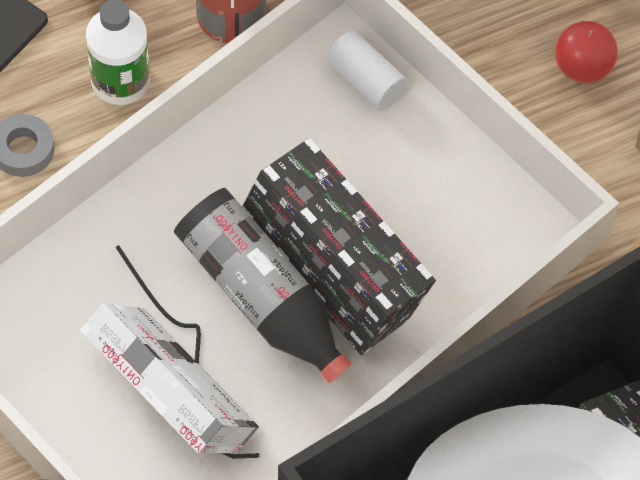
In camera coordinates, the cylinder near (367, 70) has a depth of 2.53 metres.
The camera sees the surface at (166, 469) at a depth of 2.36 metres.
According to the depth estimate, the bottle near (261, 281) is 2.33 metres from the camera.
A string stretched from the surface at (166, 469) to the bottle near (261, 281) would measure 0.21 metres.
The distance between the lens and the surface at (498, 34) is 2.61 metres.
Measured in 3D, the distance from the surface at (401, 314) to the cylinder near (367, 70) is 0.31 metres.
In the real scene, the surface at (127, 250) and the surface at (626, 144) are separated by 0.53 metres, point to point.
